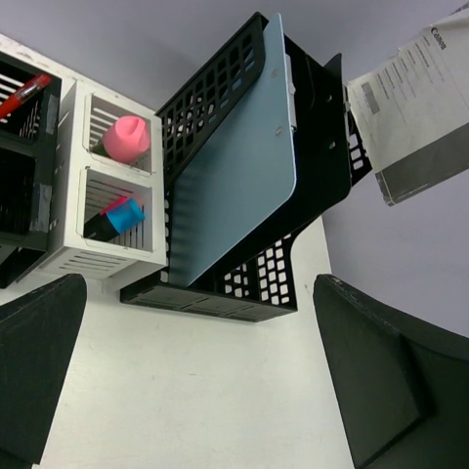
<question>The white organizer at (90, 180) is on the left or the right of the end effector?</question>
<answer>left</answer>
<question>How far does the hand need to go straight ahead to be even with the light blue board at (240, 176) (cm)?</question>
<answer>around 20.4 centimetres</answer>
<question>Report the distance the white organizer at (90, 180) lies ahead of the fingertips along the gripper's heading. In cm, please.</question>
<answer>around 20.7 centimetres</answer>
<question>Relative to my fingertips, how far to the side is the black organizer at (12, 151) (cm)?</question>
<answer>16.5 centimetres left</answer>
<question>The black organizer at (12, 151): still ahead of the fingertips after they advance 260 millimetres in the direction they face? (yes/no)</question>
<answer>no</answer>
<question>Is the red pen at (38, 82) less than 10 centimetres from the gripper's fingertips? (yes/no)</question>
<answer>no</answer>
